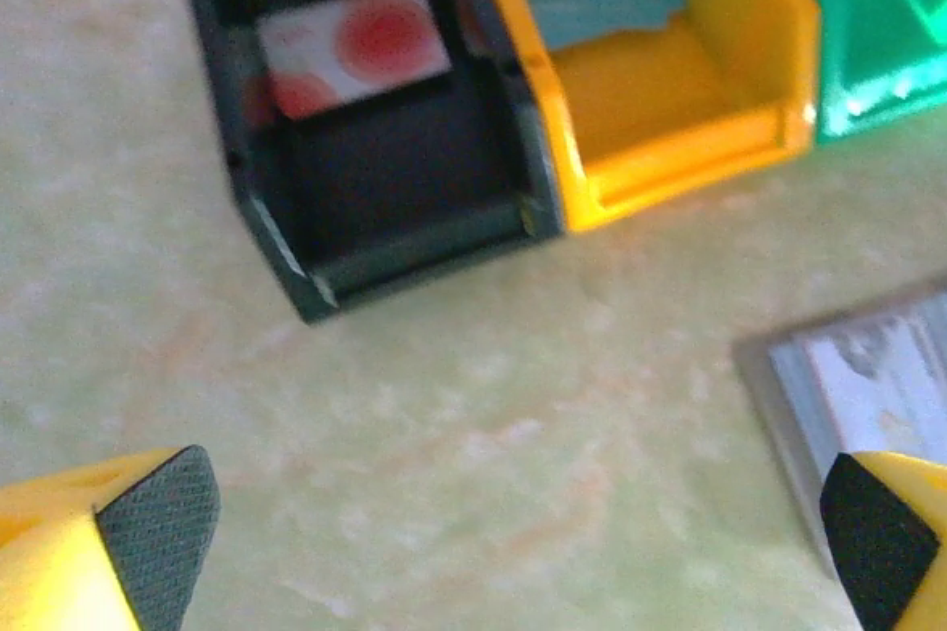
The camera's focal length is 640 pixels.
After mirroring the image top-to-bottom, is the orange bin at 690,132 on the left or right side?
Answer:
right
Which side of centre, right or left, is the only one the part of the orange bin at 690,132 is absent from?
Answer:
left
